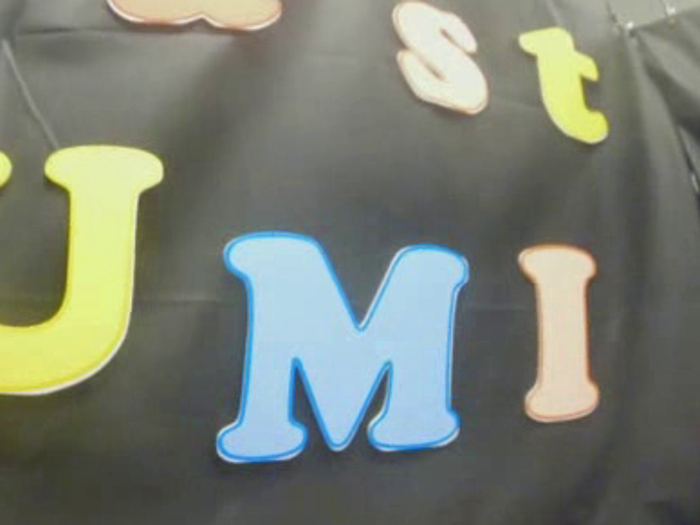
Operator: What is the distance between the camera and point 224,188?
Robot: The depth of point 224,188 is 72.4 cm.
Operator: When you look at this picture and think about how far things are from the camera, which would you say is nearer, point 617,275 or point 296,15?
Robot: Between point 617,275 and point 296,15, the one more in the foreground is point 296,15.
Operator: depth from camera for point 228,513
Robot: Point 228,513 sits 63.3 cm from the camera.
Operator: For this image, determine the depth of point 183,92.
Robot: Along the camera's viewing axis, point 183,92 is 73.6 cm out.
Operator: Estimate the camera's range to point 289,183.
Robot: Seen from the camera, point 289,183 lies at a depth of 76.4 cm.
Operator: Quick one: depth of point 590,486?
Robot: The range from the camera to point 590,486 is 91.5 cm.
